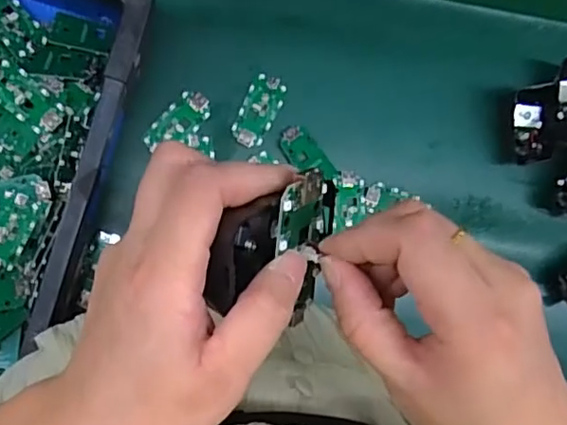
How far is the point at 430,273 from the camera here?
186 mm

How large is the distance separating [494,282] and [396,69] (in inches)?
15.06

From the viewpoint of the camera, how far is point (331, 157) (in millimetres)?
517

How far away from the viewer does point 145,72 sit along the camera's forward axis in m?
0.486

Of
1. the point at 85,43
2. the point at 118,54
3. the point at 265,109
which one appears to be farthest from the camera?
the point at 265,109

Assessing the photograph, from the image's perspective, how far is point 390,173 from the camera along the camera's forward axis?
53.3cm

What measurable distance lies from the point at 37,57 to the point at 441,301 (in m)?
0.385

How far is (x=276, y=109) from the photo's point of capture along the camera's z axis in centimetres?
50.9

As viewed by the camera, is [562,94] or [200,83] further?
[562,94]

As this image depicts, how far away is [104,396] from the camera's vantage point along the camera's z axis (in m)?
0.181

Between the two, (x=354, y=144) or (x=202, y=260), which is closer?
(x=202, y=260)

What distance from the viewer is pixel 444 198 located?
1.782ft

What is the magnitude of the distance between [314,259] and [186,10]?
351 mm

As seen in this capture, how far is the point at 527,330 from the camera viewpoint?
0.610 ft

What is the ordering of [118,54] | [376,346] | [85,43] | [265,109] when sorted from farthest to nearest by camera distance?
[265,109], [85,43], [118,54], [376,346]

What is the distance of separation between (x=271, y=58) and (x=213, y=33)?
2.14 inches

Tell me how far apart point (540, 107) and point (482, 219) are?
11.3 cm

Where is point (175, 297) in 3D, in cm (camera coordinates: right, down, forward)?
(-3.4, 2.7, 18.1)

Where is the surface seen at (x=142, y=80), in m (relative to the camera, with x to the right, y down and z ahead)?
(-0.119, -0.111, 0.485)

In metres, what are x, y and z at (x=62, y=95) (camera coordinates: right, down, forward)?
(-0.172, -0.091, 0.442)

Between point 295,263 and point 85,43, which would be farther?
point 85,43

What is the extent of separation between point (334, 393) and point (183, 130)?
0.283m

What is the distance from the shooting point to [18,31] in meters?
0.446
